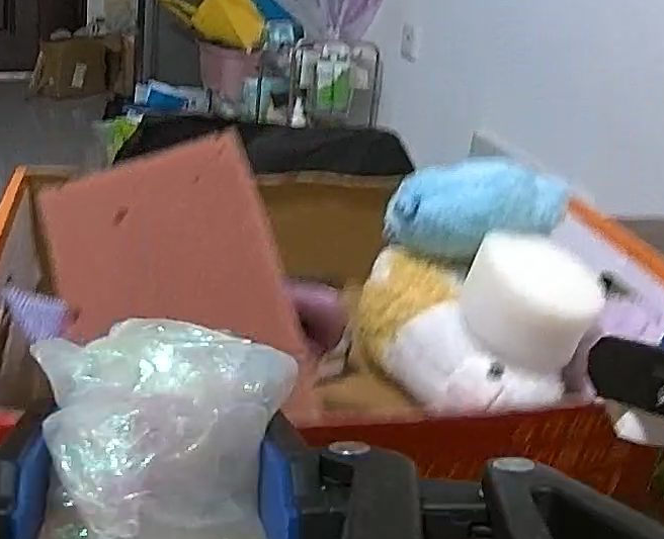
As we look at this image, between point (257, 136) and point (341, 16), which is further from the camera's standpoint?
point (341, 16)

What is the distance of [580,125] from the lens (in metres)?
1.26

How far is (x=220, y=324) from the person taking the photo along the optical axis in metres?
0.23

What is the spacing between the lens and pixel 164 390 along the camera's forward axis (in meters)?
0.12

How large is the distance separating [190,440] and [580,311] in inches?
8.95

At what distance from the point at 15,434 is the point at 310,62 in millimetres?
1916

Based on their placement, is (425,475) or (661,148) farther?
(661,148)

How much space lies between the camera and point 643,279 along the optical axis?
0.39 m

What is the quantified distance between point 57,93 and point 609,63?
11.130ft

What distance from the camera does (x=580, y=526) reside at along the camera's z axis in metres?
0.09

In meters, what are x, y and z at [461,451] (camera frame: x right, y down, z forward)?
(0.043, 0.058, 0.239)

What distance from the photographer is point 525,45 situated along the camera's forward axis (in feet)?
4.58

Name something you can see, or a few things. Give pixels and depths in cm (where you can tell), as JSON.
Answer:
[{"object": "red-orange cardboard box", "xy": [495, 435], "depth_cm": 24.0}, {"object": "pink sponge slab", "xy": [161, 243], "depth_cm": 23.3}, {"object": "crinkly clear plastic bag", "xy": [166, 465]}]

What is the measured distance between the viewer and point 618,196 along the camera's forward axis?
1.17 m

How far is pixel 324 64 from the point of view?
74.41 inches

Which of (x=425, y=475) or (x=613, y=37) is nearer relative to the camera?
(x=425, y=475)

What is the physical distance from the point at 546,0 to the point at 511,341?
3.866 feet

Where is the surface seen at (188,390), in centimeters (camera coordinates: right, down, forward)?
(-2.3, 2.0, 12.2)
